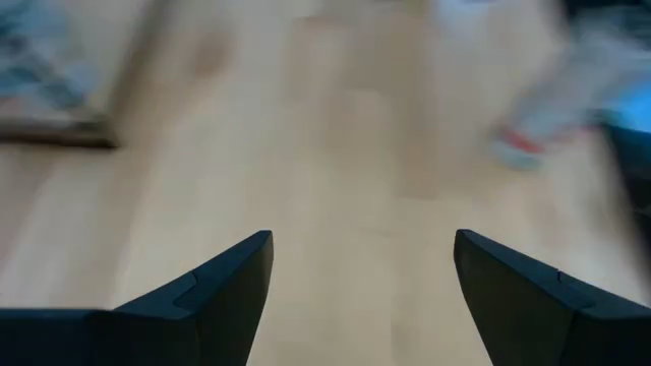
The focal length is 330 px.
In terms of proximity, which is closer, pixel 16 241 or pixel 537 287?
pixel 537 287

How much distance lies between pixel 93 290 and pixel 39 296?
0.041 m

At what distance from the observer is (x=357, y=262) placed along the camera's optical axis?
0.289 metres

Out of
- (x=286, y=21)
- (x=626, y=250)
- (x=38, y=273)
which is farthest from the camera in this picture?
(x=286, y=21)

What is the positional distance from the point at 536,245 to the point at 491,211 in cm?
4.9

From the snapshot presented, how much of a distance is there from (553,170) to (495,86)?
0.115 metres

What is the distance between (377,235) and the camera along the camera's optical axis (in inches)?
11.82

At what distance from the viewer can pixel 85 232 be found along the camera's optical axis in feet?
0.943

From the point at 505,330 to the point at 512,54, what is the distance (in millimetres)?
427

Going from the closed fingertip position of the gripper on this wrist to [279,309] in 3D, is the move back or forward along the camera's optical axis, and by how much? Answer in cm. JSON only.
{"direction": "forward", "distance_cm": 16.0}

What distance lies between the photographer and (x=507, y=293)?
0.076 metres

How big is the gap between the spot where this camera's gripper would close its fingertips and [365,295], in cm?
18.4

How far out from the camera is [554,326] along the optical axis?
0.205 feet

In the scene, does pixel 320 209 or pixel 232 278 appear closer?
pixel 232 278

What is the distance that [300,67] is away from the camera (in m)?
0.379

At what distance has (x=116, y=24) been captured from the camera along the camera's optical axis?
334 millimetres

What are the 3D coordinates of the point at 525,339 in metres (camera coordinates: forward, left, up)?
(0.071, -0.043, -0.033)

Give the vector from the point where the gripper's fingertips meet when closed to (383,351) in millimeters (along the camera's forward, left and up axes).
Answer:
(151, -34, -112)

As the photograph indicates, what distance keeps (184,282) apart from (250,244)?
0.082 ft

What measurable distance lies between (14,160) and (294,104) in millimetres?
276

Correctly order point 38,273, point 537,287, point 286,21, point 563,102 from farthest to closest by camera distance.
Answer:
point 286,21, point 38,273, point 563,102, point 537,287

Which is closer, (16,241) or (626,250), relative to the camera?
(16,241)

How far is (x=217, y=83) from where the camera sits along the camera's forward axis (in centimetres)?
36.4

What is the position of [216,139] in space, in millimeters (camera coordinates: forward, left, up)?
(334, 114, 47)

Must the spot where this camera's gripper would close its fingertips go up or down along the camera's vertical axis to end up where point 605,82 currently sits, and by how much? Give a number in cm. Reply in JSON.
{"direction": "up", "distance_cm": 9.1}

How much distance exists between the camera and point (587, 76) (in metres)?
0.228

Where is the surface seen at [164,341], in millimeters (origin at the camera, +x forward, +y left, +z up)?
(50, 25, -24)
